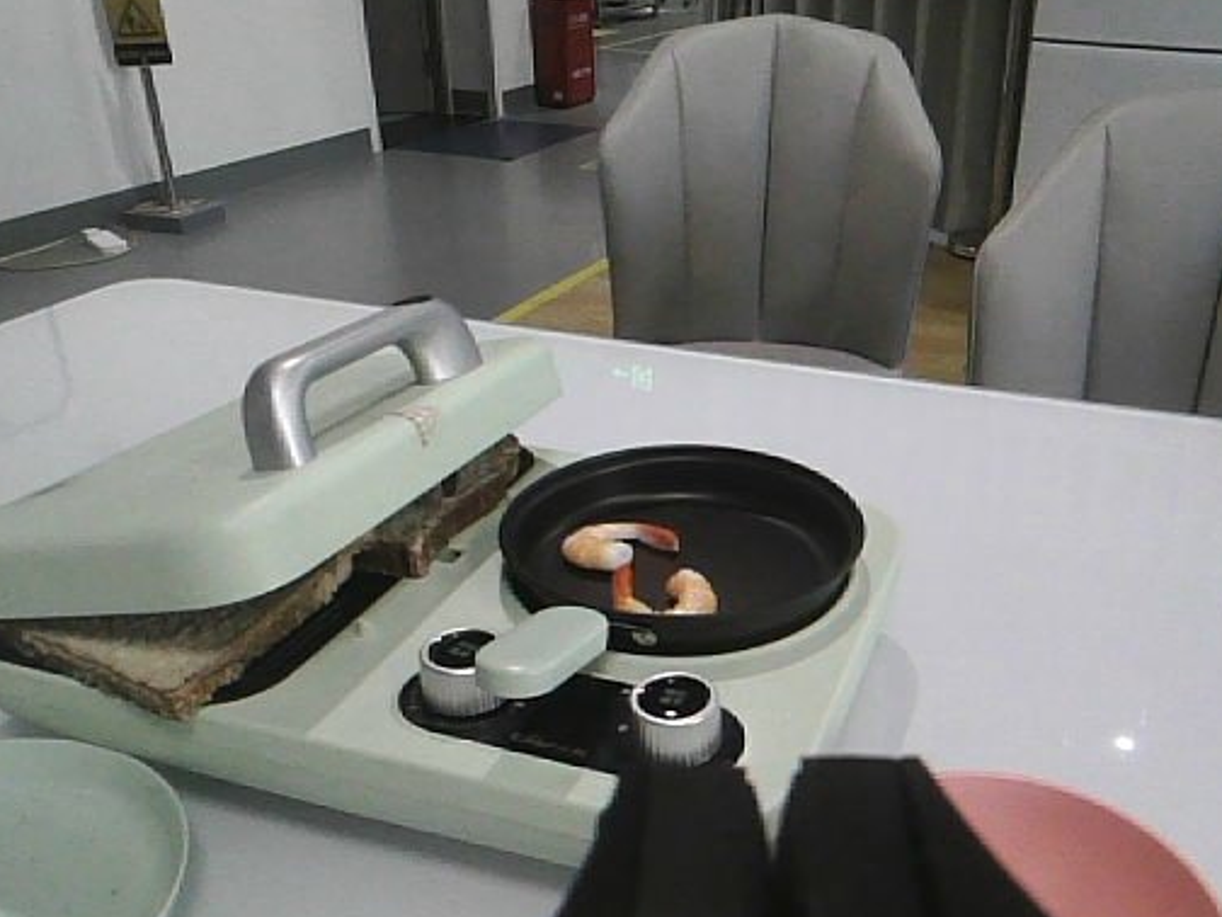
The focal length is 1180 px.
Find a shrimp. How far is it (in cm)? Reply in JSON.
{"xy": [597, 547], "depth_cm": 53.9}
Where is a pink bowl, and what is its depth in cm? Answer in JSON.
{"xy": [1099, 869], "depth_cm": 39.1}
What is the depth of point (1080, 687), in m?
0.561
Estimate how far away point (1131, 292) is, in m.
1.259
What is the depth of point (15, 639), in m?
0.462
